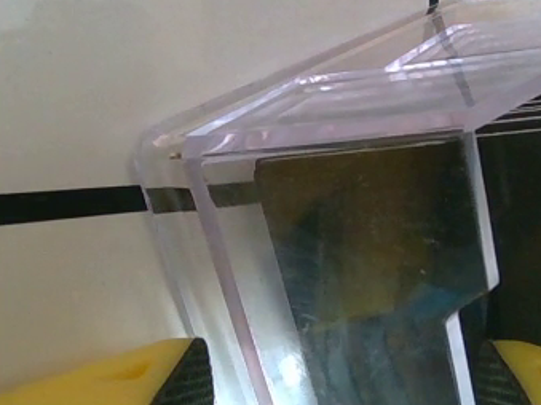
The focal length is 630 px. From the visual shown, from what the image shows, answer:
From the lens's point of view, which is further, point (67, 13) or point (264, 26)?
point (264, 26)

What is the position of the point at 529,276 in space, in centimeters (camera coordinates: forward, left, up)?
(8.3, -3.5, -1.0)

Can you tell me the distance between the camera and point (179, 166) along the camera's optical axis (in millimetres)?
99

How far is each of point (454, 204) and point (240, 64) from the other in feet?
0.161

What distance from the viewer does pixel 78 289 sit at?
0.092 m

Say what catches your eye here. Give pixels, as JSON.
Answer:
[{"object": "clear rack", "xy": [497, 56]}]

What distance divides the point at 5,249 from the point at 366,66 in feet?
0.229

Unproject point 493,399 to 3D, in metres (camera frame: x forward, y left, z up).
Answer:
(0.086, -0.031, -0.027)

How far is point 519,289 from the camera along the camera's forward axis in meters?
0.084

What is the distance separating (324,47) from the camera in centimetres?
11.9

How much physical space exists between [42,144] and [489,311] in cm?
6.3

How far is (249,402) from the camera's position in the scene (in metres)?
0.113

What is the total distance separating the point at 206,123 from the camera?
0.101 m

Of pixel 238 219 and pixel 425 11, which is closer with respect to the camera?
pixel 238 219

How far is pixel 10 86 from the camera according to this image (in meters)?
0.082

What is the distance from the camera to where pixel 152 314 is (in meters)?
0.100

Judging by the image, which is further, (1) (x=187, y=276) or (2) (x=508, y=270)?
(1) (x=187, y=276)
